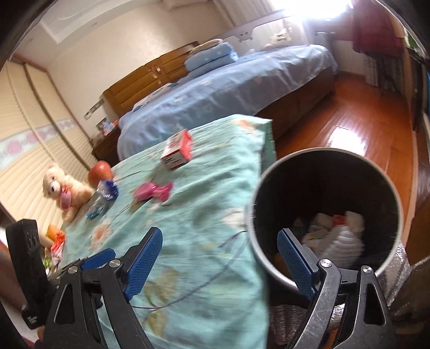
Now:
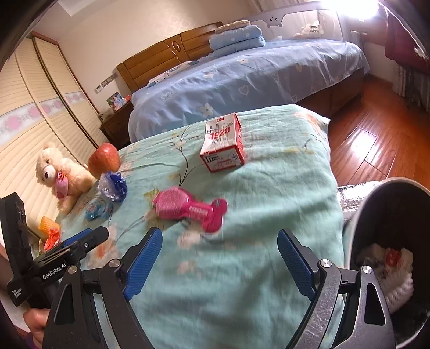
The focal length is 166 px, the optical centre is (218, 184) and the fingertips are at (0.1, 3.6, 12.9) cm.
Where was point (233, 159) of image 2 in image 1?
[182, 159]
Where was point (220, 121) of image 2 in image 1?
[176, 136]
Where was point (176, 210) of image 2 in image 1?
[146, 193]
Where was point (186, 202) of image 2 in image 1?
[152, 188]
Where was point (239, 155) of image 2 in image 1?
[182, 155]
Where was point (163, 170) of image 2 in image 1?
[142, 175]
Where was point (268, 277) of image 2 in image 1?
[191, 219]
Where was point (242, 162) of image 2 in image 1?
[187, 160]
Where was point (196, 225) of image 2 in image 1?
[157, 199]
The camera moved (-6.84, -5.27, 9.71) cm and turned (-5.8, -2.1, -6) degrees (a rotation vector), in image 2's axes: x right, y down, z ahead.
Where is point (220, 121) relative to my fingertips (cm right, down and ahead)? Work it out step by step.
Same point in image 1: (176, 136)
Lens distortion: too large to triangulate
Depth by eye ~ 23.2 cm
Right of the camera ~ 0.3 cm
Down from the camera ~ -9.3 cm
Offset = (right, down, depth) - fingertips = (0.3, -9.3, 23.2) - (0.1, 3.6, 12.9) = (0.2, -12.9, 10.3) cm
Between the fingers? no
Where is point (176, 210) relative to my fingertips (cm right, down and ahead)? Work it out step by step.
Same point in image 1: (146, 193)
Lens distortion: small
With the camera's turn undone = (146, 193) rotated by (5.8, 2.1, 6) degrees = (153, 169)
Parallax in y = 169 - 210 = -41 px
Pixels from centre = 169 - 184 = -15 px
Depth = (focal length * move down - pixels from centre * move ahead) / parallax = (166 * (-5.27) - (-15) * 9.71) / (-41) = (-874.82 - (-145.65)) / (-41) = -729.17 / (-41) = 17.8 cm
Right of the camera = (x - centre x) * depth / focal length = (176 - 218) * 17.8 / 166 = -4.5 cm
Down from the camera = (y - centre y) * depth / focal length = (210 - 184) * 17.8 / 166 = 2.8 cm
Offset = (right, down, depth) - fingertips = (-4.5, 2.8, 17.8) - (0.1, 3.6, 12.9) = (-4.6, -0.8, 4.9) cm
Between the fingers? no
